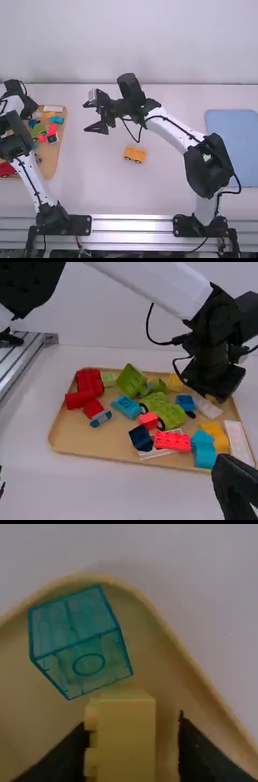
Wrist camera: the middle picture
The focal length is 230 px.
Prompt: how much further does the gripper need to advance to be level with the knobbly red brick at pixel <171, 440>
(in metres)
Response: I'd say 0.249m.

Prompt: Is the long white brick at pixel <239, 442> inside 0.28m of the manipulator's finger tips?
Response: No.

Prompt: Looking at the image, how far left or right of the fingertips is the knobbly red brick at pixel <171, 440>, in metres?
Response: Just about 0.116m to the right.

